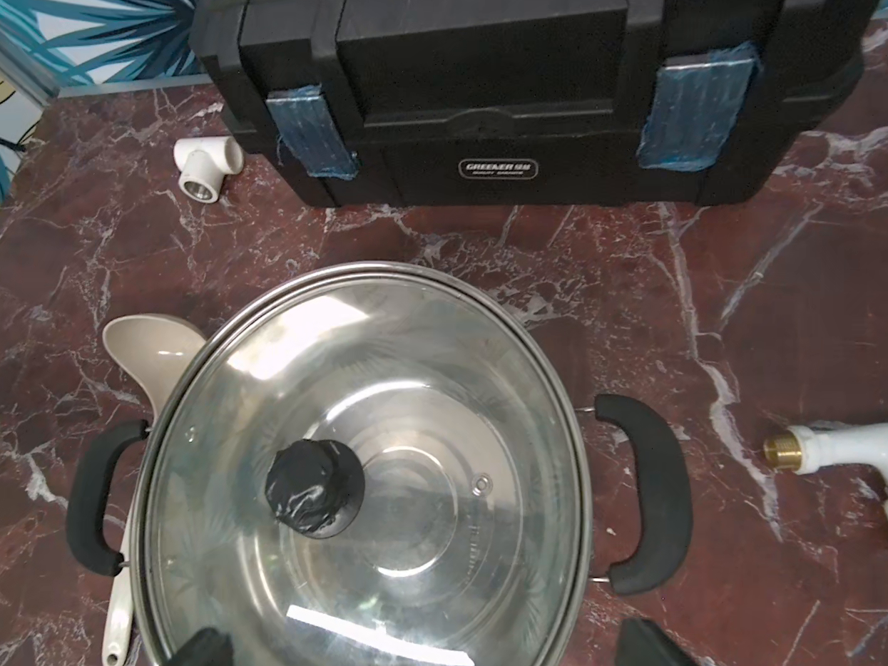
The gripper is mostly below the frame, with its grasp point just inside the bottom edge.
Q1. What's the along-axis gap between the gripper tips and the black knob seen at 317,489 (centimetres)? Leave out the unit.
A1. 10.9

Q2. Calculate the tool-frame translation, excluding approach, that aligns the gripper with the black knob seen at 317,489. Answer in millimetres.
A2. left by 48 and down by 54

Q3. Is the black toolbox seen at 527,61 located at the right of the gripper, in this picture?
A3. Yes

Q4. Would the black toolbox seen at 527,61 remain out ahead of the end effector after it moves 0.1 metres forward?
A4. Yes

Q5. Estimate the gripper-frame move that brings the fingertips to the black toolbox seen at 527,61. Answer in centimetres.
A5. right by 6.0, up by 11.3 and forward by 26.6

